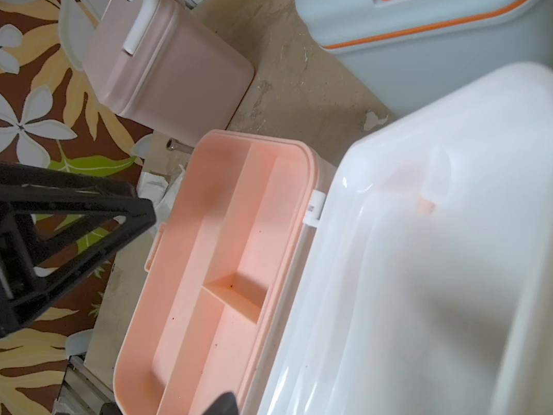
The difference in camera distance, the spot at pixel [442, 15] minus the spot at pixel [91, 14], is -63.4 centimeters.
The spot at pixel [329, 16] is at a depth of 21.1 centimeters.
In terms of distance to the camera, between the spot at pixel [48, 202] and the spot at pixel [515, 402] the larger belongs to the spot at pixel [48, 202].
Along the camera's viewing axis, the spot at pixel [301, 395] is 17.6 centimeters out.
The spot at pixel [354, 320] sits 15.6 centimeters from the camera.
